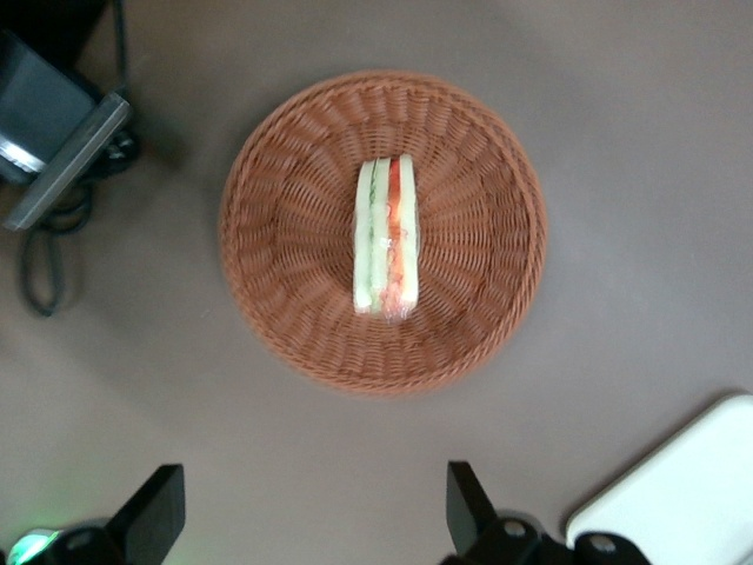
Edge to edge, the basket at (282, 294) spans 0.29m.
